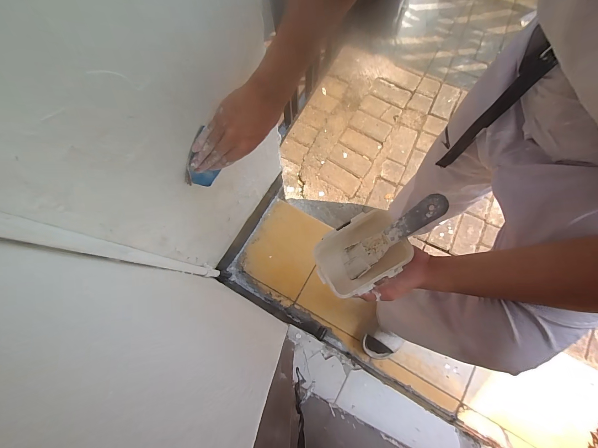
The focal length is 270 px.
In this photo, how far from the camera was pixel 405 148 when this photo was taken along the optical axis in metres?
1.318

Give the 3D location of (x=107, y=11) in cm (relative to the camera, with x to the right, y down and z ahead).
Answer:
(-15.6, -17.3, 22.1)

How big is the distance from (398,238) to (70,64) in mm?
406

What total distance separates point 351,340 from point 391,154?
887mm

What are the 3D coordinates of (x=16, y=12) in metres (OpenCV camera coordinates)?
(-0.189, -0.142, 0.181)

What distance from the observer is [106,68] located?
0.249 meters

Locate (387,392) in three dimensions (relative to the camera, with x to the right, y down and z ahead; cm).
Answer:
(23.4, 44.7, 71.6)

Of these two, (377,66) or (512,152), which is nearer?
(512,152)

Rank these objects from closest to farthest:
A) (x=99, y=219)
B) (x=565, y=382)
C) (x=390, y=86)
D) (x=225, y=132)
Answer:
1. (x=99, y=219)
2. (x=225, y=132)
3. (x=565, y=382)
4. (x=390, y=86)

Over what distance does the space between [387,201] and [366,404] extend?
838 millimetres

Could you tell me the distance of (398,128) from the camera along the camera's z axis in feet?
4.399

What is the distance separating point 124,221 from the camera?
37.7 cm

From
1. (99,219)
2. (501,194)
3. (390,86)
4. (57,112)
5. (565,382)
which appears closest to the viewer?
(57,112)

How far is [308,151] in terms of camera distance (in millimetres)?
1347

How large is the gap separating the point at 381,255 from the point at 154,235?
0.373m

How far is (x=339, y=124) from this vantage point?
1.354 metres

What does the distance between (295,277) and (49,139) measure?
793mm

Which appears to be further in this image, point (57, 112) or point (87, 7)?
point (57, 112)

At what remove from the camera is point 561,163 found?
40.1 centimetres

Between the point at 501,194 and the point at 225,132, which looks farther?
the point at 501,194

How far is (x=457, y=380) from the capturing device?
841mm

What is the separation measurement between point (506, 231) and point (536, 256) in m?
0.072

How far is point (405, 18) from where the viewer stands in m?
1.420
